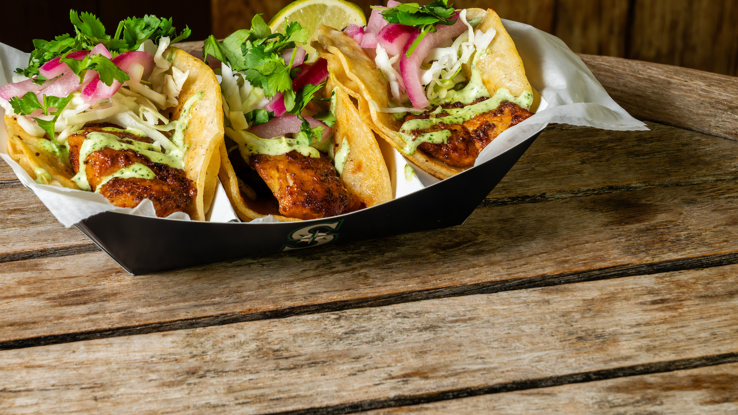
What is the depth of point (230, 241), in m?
0.695
